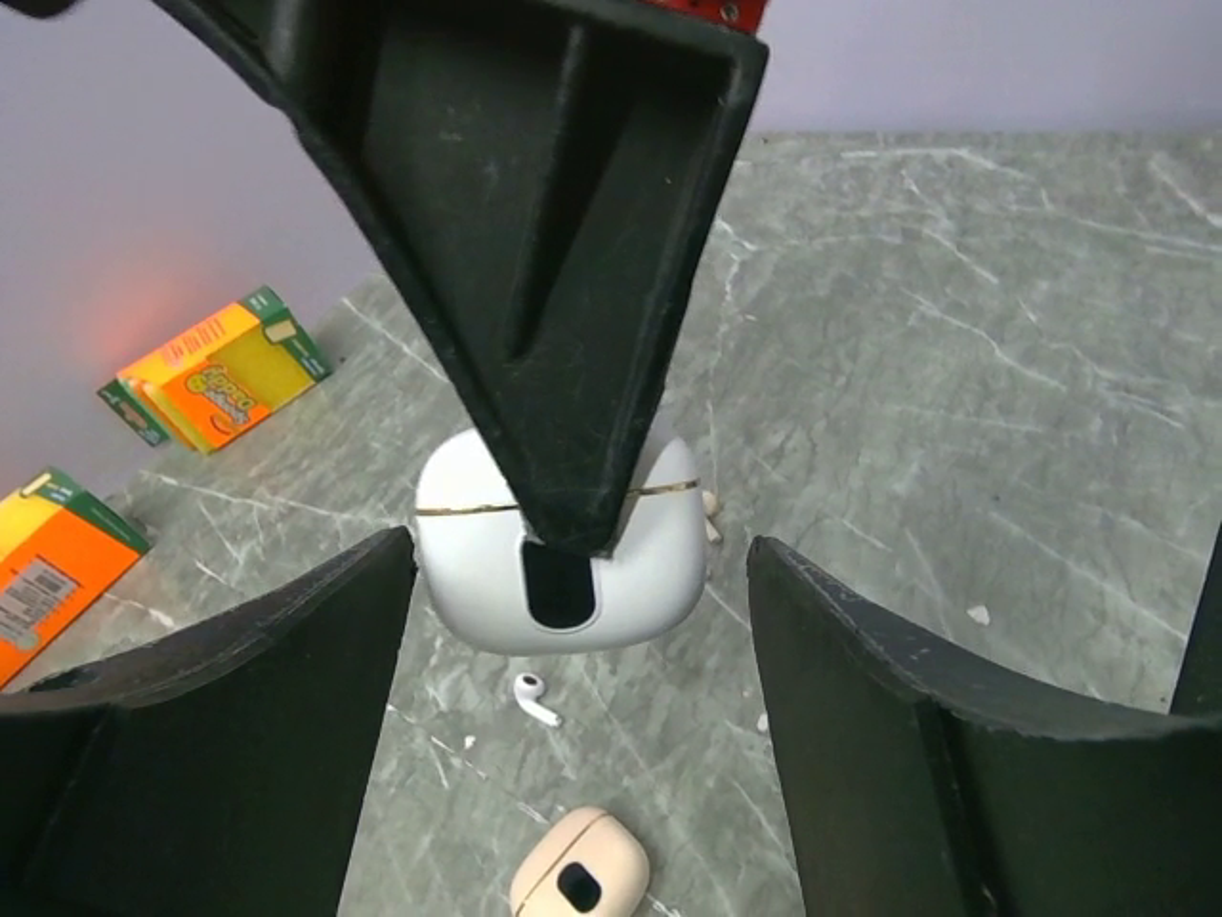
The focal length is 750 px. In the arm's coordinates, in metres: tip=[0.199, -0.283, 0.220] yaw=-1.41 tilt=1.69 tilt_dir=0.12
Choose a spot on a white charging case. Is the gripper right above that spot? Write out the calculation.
White charging case: pixel (516, 597)
Where the gripper would land: (578, 552)
Error right in the image ≈ -0.007 m
Error up in the image ≈ -0.016 m
Image right, in the arm's axes = (cos(yaw), sin(yaw)) = (cos(-1.41), sin(-1.41)) = (0.160, -0.987)
Image up, in the arm's axes = (-sin(yaw), cos(yaw)) = (0.987, 0.160)
Move = error right × image right + error up × image up = -0.007 × (0.160, -0.987) + (-0.016) × (0.987, 0.160) = (-0.017, 0.004) m
Target = tip + move = (0.199, -0.283) + (-0.017, 0.004) = (0.182, -0.279) m
Distance to move = √((-0.017)² + 0.004²) = 0.017 m
Lined up (within 0.02 m)? 0.017 < 0.02, so yes
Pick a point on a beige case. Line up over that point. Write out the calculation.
Beige case: pixel (587, 839)
Where the gripper would land: (578, 552)
Error right in the image ≈ -0.059 m
Error up in the image ≈ 0.015 m (measured in the arm's xy plane; from this camera angle, the point appears below the landing spot)
Image right, in the arm's axes = (cos(yaw), sin(yaw)) = (cos(-1.41), sin(-1.41)) = (0.160, -0.987)
Image up, in the arm's axes = (-sin(yaw), cos(yaw)) = (0.987, 0.160)
Move = error right × image right + error up × image up = -0.059 × (0.160, -0.987) + 0.015 × (0.987, 0.160) = (0.005, 0.061) m
Target = tip + move = (0.199, -0.283) + (0.005, 0.061) = (0.204, -0.222) m
Distance to move = √(0.005² + 0.061²) = 0.061 m
Lined up before the move (within 0.02 m)? 0.061 ≥ 0.02, so no
